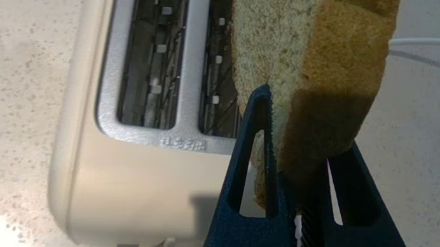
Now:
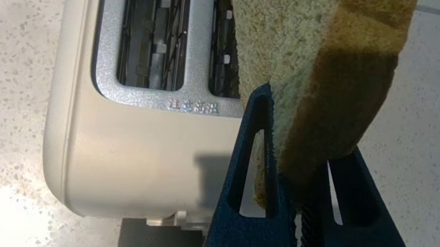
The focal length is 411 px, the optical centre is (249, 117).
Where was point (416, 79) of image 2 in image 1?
[394, 118]
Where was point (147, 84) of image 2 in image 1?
[142, 122]
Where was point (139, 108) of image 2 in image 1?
[135, 145]
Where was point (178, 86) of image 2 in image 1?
[171, 125]
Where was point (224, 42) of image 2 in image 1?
[214, 83]
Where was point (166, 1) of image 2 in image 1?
[162, 47]
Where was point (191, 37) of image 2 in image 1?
[184, 82]
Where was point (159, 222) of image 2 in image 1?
out of view
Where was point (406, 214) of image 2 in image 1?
out of view
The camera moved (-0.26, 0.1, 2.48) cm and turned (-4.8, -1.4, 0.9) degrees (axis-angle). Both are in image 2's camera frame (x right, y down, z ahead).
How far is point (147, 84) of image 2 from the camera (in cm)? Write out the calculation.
Match in image 1: (142, 122)
Lens distortion: small
Corrected for the turn = (142, 122) rotated by (4.8, 1.4, -0.9) degrees = (152, 89)
Disparity in x = 152 - 147 = 5 px, too small to triangulate
Estimated depth ~ 16.5 cm
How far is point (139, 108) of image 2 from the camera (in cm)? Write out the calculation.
Match in image 1: (135, 145)
Lens distortion: small
Corrected for the turn = (135, 145) rotated by (4.8, 1.4, -0.9) degrees = (146, 112)
Disparity in x = 146 - 139 = 7 px, too small to triangulate
Estimated depth ~ 16.2 cm
